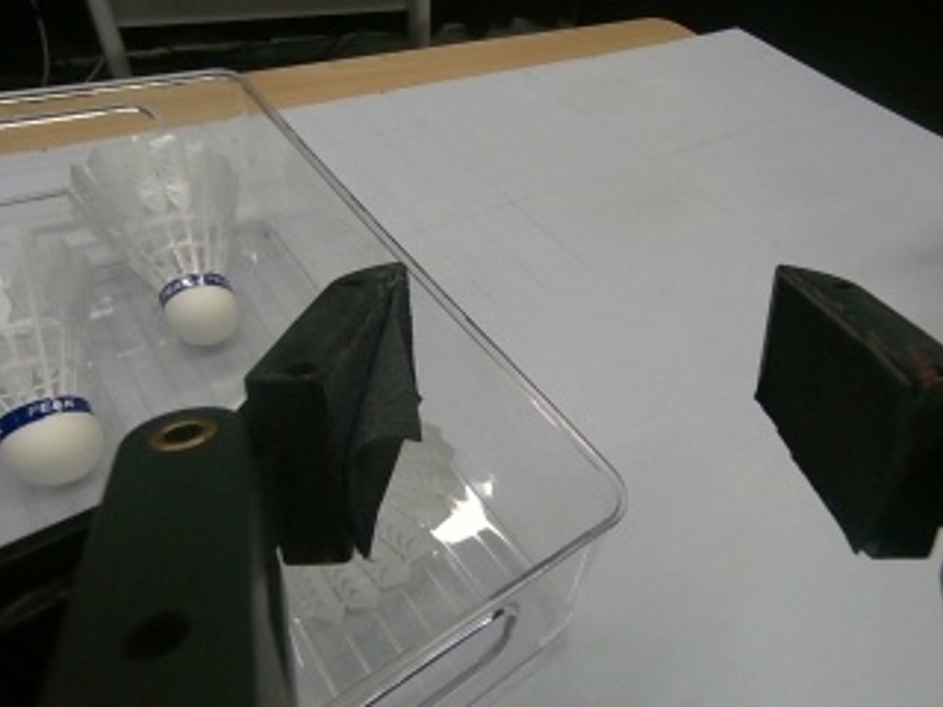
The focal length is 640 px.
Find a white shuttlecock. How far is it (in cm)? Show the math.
Position in the image: (7, 278)
Edge pixels: (2, 232), (25, 479)
Size in the image = sqrt((25 - 2)^2 + (479 - 232)^2) = 248 px
Real size ≈ 7.9 cm
Depth = focal length * real size / size in the image = 640 * 7.9 / 248 = 20.4 cm
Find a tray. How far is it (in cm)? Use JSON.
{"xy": [419, 623], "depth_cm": 19.9}
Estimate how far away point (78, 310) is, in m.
0.217
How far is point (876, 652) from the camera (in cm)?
21.7
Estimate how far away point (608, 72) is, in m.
0.525
